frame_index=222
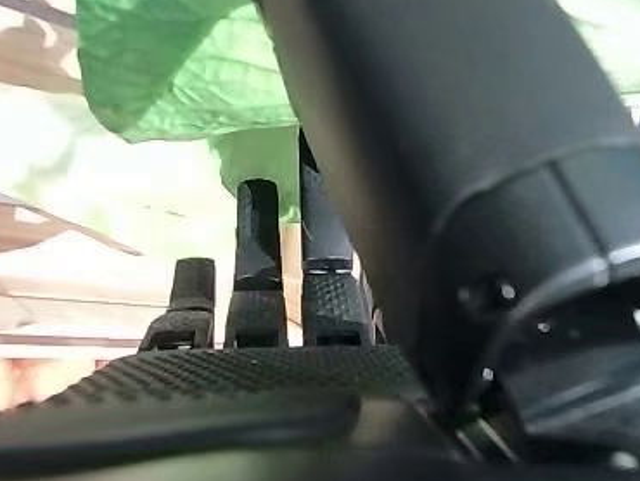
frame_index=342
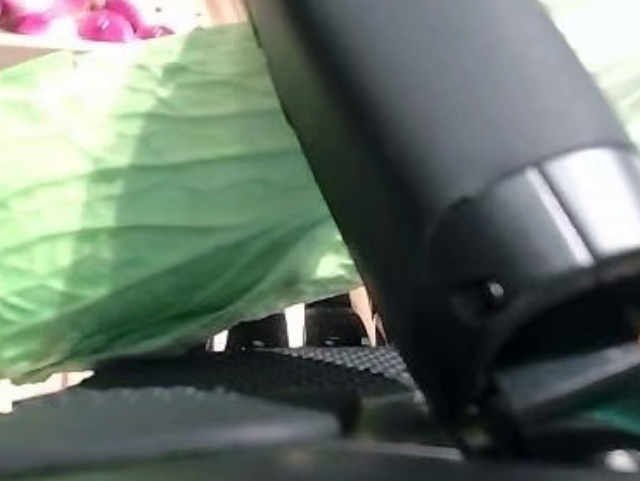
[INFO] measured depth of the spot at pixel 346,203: 0.068 meters
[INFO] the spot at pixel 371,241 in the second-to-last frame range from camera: 0.064 meters
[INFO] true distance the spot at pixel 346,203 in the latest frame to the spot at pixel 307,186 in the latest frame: 0.024 meters
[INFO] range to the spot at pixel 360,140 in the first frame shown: 0.063 meters
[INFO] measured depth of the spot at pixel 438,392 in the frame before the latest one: 0.062 meters
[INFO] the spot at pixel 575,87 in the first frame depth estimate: 0.056 meters
